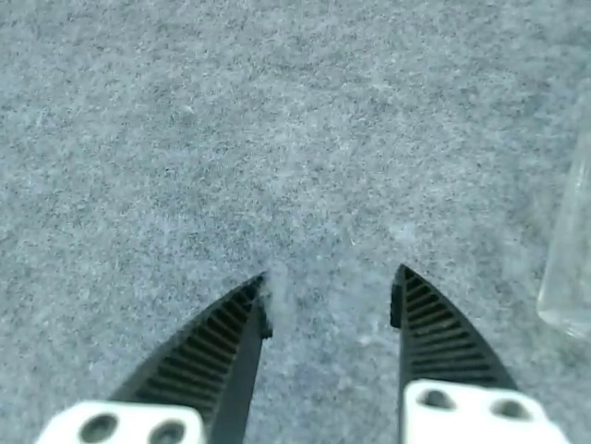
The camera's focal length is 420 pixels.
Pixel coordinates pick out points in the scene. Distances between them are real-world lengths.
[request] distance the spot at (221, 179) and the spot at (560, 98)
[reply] 14.1 cm
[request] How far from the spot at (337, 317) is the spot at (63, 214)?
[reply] 14.4 cm
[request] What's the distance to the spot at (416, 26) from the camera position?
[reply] 18.2 cm
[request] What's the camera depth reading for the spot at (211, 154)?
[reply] 19.4 cm
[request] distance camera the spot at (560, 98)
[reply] 16.1 cm
